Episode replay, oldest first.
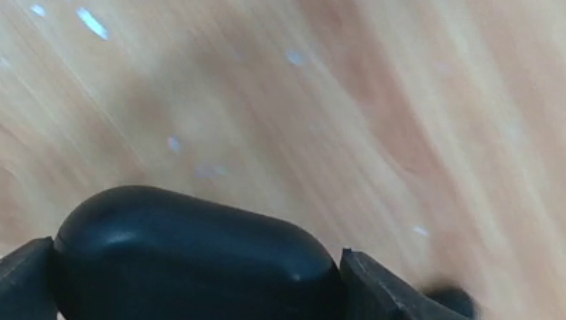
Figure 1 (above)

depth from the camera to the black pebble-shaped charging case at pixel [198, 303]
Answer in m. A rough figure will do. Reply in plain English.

The black pebble-shaped charging case at pixel [198, 303] sits about 0.12 m away.

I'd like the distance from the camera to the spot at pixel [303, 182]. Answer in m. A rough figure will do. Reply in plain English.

It's 0.18 m away.

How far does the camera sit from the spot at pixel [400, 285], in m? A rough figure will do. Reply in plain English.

About 0.12 m.

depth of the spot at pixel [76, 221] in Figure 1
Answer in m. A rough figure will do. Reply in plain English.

About 0.12 m from the camera.

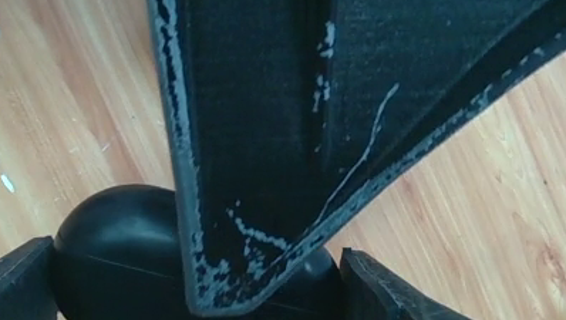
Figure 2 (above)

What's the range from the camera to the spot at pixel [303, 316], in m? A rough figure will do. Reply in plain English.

Depth: 0.13 m.

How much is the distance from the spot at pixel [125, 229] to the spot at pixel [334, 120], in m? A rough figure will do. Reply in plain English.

About 0.05 m.

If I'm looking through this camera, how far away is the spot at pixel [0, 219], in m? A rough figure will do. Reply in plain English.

0.26 m, roughly.

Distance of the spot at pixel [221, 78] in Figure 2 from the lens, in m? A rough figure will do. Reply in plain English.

The camera is 0.09 m from the spot at pixel [221, 78] in Figure 2.

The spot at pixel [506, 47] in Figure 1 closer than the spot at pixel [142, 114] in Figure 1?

no

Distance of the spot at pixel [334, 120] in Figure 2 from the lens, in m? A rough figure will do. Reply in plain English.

That's 0.09 m.

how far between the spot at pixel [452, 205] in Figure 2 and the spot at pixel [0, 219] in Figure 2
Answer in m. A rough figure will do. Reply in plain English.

I get 0.30 m.

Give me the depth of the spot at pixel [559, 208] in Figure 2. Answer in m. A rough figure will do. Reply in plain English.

Approximately 0.51 m.

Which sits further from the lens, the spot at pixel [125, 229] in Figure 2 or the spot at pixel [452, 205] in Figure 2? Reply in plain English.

The spot at pixel [452, 205] in Figure 2 is deeper.

